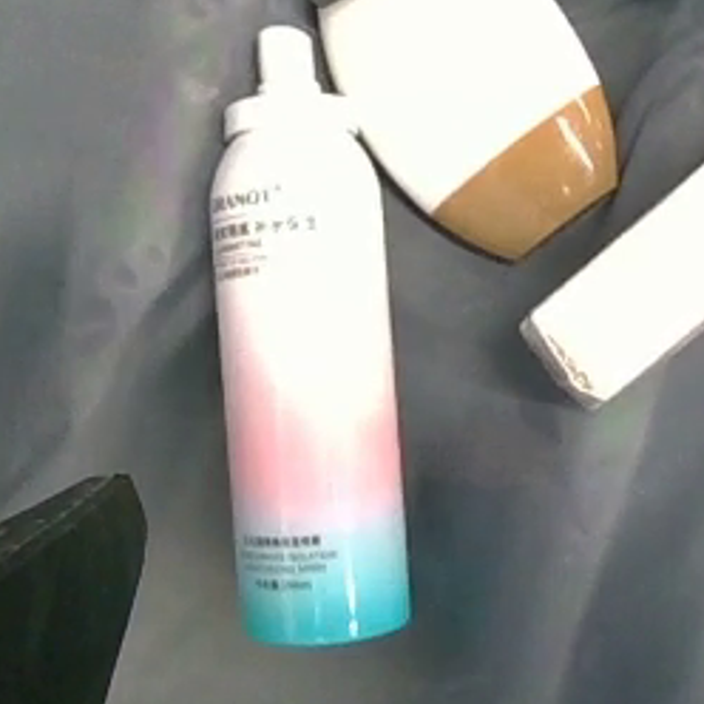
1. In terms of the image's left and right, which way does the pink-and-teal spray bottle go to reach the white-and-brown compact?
Right.
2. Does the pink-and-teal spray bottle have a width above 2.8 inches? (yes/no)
No.
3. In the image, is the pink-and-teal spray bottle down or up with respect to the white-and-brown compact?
Down.
